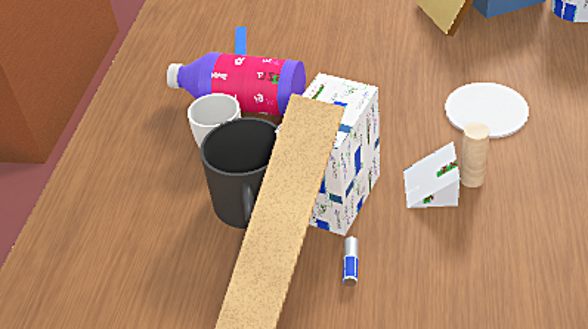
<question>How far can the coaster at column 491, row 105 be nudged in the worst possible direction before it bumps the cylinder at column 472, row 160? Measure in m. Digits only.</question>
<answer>0.055</answer>
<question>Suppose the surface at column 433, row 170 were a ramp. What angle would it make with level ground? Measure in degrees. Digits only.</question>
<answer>38</answer>
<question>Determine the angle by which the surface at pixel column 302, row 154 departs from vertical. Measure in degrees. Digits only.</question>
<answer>52</answer>
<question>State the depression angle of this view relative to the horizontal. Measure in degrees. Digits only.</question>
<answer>44</answer>
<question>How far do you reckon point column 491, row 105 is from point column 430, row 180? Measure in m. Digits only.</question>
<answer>0.163</answer>
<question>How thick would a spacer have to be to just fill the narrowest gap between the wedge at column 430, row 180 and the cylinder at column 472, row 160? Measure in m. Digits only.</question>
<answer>0.007</answer>
